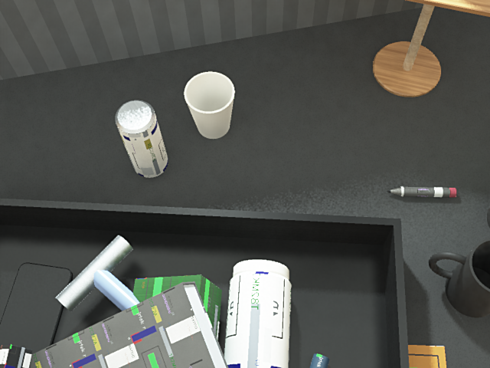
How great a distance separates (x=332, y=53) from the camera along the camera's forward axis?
0.986 meters

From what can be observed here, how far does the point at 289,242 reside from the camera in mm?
833

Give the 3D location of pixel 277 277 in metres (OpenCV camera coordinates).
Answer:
(0.040, 0.117, 0.735)

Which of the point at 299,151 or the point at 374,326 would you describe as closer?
the point at 374,326

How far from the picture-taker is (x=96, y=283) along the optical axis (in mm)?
750

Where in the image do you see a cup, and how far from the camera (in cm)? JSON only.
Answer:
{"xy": [208, 99], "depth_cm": 91.0}

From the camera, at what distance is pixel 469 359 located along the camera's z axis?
761 millimetres

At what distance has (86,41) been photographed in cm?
93.8

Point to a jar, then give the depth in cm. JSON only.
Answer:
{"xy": [259, 316], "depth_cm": 70.8}

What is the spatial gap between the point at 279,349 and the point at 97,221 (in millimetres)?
309

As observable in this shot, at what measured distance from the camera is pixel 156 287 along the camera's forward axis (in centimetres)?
73.5

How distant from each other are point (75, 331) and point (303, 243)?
1.083ft

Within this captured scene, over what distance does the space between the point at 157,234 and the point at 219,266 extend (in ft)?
0.332

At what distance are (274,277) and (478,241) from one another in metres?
0.310

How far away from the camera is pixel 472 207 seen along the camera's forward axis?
0.856 metres

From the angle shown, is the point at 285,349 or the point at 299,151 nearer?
the point at 285,349

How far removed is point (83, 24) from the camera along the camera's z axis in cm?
90.3

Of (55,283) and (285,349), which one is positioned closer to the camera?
(285,349)

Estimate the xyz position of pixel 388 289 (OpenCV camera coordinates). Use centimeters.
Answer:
(18.8, 13.8, 77.6)
